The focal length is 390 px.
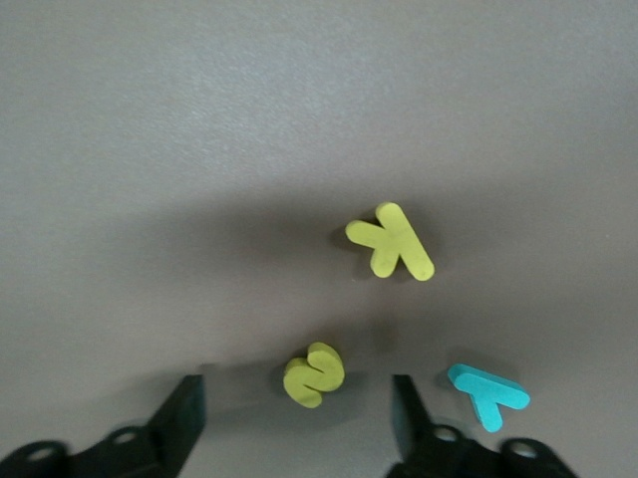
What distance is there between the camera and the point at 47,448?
0.10 m

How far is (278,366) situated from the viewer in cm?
15.9

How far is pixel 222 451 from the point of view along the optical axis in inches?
6.49

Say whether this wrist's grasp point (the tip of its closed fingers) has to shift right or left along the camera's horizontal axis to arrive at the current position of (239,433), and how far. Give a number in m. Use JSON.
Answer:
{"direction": "left", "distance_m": 0.025}

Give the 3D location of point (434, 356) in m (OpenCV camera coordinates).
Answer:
(0.047, 0.047, 0.162)

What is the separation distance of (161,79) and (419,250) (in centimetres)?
11.3

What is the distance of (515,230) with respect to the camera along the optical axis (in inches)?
6.05

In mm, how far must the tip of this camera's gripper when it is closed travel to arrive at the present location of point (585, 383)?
126

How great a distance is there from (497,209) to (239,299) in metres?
0.11

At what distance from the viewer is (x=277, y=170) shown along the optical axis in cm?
14.5

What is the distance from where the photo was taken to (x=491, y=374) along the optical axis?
0.16 m

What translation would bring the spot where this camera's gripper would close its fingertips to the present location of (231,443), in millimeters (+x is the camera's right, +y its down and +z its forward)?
(-28, 24, 0)

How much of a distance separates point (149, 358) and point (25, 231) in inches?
2.63

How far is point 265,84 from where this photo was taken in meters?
0.14

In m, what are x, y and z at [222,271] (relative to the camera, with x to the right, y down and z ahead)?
(-0.039, 0.011, 0.151)

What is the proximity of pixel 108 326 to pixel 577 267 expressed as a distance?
0.19 meters

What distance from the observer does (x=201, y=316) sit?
0.504 ft

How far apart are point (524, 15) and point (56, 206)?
0.612ft

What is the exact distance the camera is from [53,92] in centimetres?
13.6

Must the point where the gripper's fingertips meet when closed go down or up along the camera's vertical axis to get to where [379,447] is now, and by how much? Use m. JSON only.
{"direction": "down", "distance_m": 0.027}

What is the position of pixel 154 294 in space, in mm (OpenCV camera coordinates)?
(-66, 20, 151)

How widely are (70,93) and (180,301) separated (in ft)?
0.28
